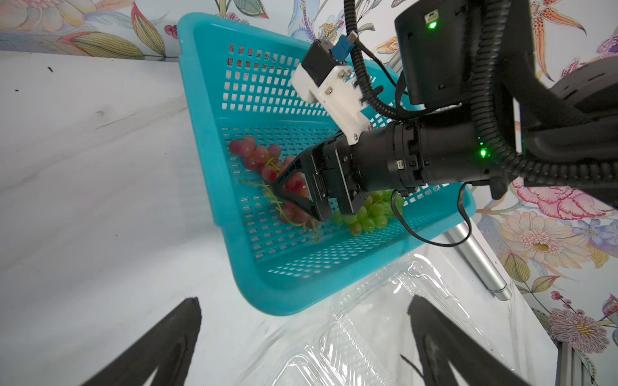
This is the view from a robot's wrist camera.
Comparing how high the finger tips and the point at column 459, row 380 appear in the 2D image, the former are higher.
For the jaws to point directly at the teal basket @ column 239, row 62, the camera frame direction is up.
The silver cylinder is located 17.3in from the end effector's fingertips.
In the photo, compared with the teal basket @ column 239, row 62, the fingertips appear lower.
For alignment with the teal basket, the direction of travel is left.
